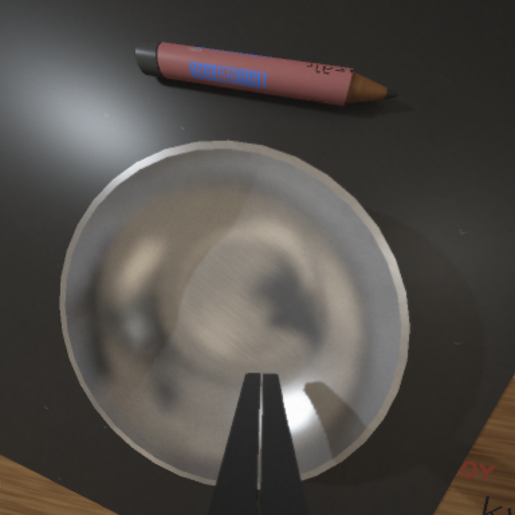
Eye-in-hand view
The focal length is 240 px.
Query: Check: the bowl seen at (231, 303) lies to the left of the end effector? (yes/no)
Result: yes
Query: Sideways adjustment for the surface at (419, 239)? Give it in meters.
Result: right: 0.080
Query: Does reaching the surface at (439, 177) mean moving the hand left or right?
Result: right
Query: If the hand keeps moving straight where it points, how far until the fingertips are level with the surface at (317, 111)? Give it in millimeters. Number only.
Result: 31
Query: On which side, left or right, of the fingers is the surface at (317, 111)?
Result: right
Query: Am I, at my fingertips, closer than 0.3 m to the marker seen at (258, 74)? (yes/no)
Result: yes
